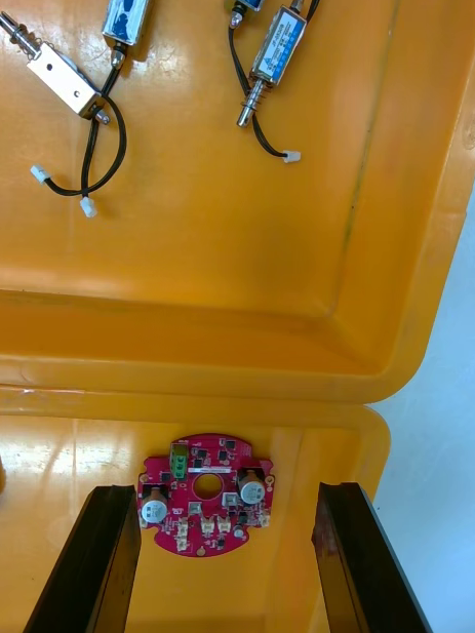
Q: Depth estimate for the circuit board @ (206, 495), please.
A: 27.5 cm.
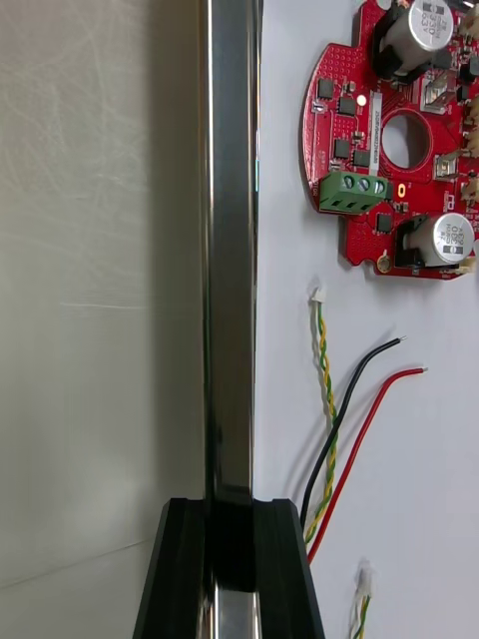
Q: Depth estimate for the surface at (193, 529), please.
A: 8.7 cm.
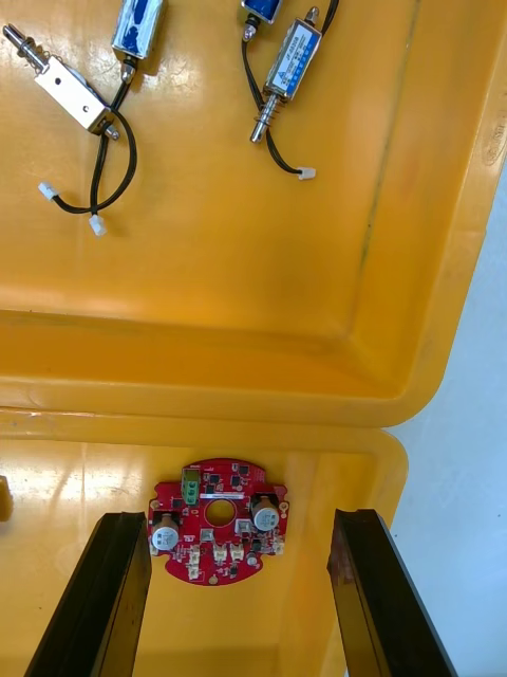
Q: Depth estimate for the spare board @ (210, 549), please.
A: 27.1 cm.
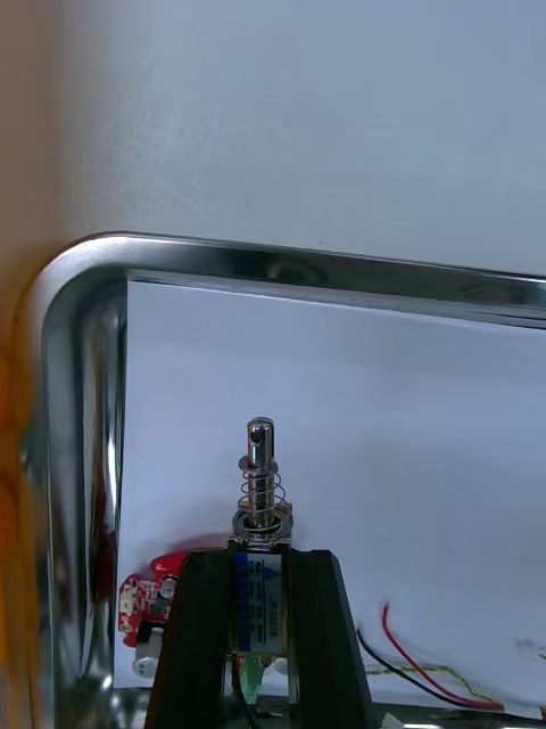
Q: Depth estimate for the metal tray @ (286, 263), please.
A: 14.6 cm.
